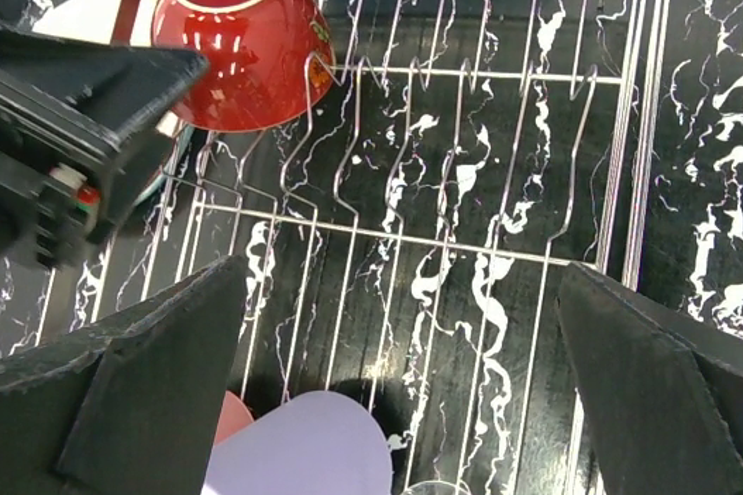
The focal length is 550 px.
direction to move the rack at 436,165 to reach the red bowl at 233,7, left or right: left
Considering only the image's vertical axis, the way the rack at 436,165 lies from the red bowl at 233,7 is down.
